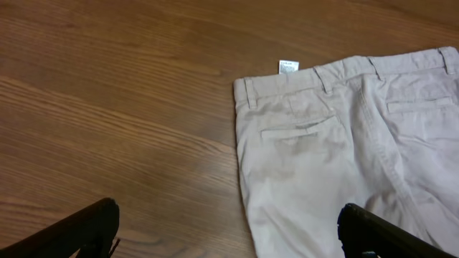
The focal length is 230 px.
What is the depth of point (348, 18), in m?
0.463
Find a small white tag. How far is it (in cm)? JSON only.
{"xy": [287, 65], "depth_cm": 42.6}
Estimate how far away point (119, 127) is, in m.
0.371
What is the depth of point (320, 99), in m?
0.419
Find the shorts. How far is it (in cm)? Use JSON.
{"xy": [348, 122], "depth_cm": 41.7}
